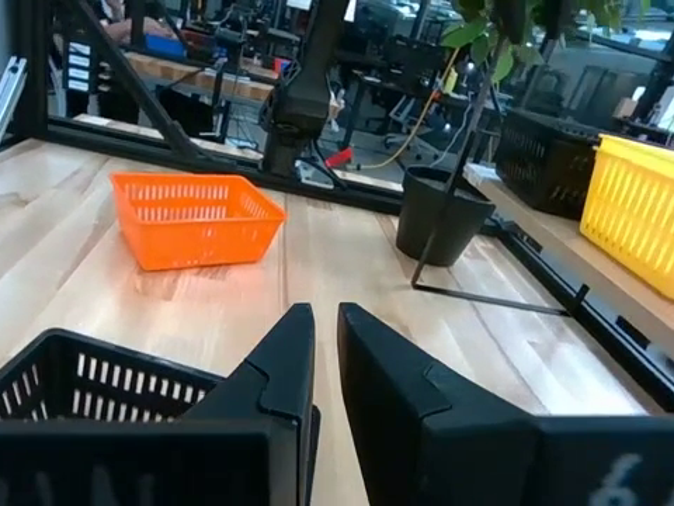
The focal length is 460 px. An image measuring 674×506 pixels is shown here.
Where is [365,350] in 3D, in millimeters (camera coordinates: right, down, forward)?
(5, 17, 81)

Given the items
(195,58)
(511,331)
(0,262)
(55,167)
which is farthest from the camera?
(195,58)

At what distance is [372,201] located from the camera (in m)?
0.711

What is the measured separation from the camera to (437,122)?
3633mm

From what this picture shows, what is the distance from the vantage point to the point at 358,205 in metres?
0.708

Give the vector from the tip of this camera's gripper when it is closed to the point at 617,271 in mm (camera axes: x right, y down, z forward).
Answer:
(160, -8, 169)

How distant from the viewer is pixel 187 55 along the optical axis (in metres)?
1.442

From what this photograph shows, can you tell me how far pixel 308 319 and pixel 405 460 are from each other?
0.120ft

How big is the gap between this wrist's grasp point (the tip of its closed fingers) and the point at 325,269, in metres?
0.393

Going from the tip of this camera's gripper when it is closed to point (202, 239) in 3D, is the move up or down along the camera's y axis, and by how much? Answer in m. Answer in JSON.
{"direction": "up", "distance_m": 0.031}

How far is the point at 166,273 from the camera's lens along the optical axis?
1.346 feet

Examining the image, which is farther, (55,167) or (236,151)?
(236,151)

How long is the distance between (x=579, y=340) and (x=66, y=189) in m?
0.592

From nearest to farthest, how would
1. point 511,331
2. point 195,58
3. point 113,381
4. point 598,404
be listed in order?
point 113,381 < point 598,404 < point 511,331 < point 195,58

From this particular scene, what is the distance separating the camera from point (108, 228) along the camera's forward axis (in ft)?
1.480

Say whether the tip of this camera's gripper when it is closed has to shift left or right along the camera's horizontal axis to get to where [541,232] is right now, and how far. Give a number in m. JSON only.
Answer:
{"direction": "right", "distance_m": 0.139}

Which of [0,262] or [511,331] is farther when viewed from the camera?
[511,331]

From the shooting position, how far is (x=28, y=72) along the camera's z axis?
0.573 metres

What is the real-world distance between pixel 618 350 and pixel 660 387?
0.054 m

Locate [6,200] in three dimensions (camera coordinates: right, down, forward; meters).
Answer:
(-0.341, -0.054, 0.441)

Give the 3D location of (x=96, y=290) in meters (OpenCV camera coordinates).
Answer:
(-0.196, 0.030, 0.358)

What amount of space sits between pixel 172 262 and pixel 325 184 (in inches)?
13.40

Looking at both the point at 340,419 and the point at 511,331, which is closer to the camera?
the point at 340,419

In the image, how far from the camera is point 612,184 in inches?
11.61

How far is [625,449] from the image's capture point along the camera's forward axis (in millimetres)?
39

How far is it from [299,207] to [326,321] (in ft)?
0.880

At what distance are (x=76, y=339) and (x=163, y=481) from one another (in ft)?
0.783
